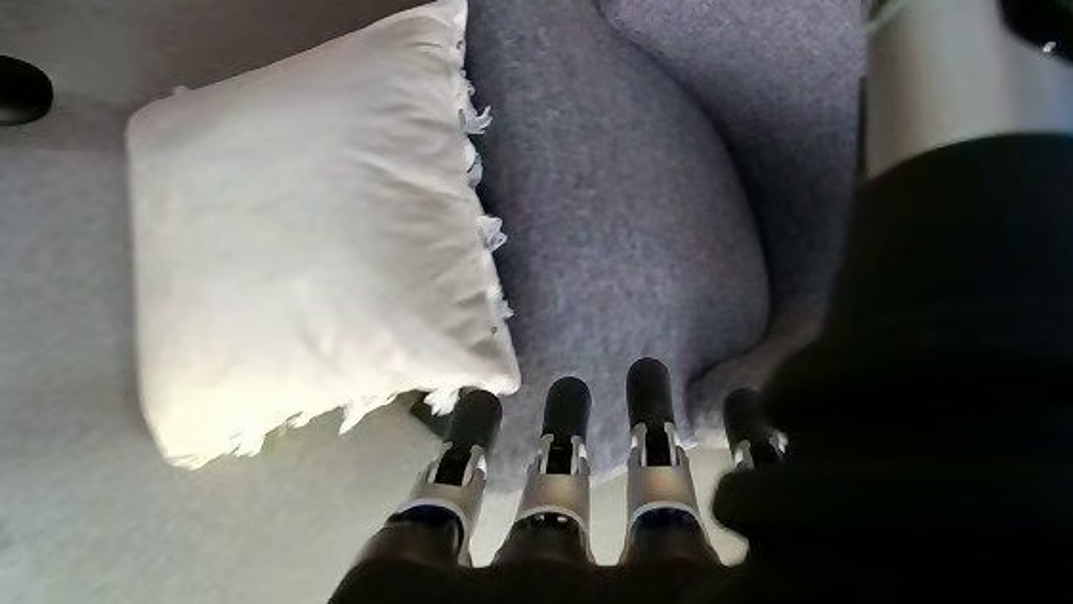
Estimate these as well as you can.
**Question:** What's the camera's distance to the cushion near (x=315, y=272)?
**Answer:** 47.9 cm.

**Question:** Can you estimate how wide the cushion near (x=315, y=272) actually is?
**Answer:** 32.3 cm.

